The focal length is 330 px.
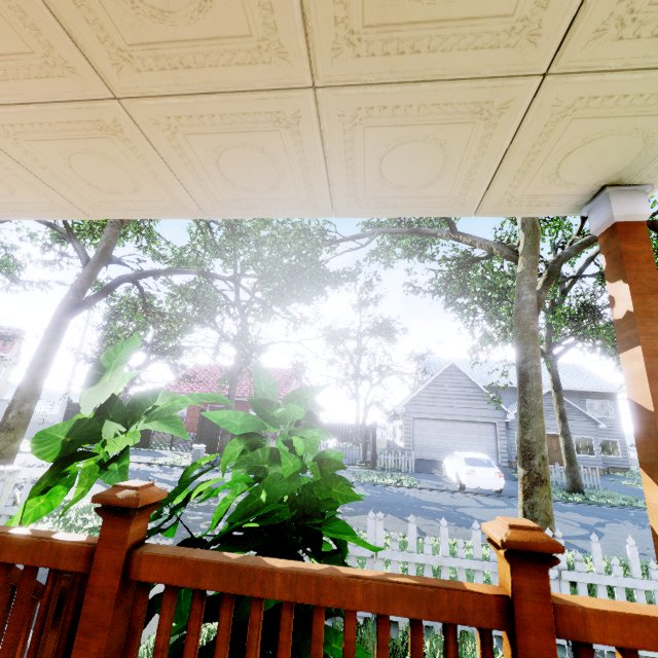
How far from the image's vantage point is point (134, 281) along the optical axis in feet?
35.9

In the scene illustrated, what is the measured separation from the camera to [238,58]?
1.42m

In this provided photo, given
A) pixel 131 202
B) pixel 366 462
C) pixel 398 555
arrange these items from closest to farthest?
pixel 131 202, pixel 398 555, pixel 366 462

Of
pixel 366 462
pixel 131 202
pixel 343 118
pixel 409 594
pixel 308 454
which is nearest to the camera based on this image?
pixel 409 594

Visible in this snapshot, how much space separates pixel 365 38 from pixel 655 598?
18.4 ft

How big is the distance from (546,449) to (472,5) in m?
7.02

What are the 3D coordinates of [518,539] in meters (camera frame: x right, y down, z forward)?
(0.46, 0.51, 0.80)

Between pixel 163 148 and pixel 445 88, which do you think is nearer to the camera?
pixel 445 88

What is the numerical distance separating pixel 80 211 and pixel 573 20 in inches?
126

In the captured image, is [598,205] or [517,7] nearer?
[517,7]

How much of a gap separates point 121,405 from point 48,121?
5.41 ft

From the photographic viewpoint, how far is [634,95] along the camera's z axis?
1460mm

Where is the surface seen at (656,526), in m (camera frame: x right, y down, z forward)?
(1.60, 0.97, 1.61)

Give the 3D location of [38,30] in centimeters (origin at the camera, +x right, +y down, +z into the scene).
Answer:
(-121, -124, 137)

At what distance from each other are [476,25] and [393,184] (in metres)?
0.89

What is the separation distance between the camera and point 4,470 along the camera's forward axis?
6.46m

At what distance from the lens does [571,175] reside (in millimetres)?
1924

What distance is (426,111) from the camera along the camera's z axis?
1603 millimetres

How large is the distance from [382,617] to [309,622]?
1307 mm

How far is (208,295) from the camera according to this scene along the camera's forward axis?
52.9 ft

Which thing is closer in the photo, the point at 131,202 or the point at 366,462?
the point at 131,202

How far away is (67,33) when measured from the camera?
138 cm

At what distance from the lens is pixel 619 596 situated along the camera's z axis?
138 inches
